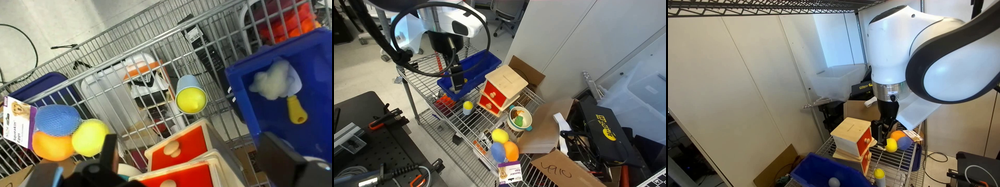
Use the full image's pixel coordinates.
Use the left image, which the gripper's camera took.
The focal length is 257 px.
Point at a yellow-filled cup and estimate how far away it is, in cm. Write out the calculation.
Location: (191, 100)
Edge pixels: (176, 94), (206, 94)
Size in the image = 206 − 176 = 30 px
Real size ≈ 4.6 cm
Depth = focal length × real size / size in the image = 257 × 4.6 / 30 = 39.4 cm
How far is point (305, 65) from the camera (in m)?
0.399
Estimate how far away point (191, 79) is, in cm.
42.8
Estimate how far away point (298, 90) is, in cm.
42.4
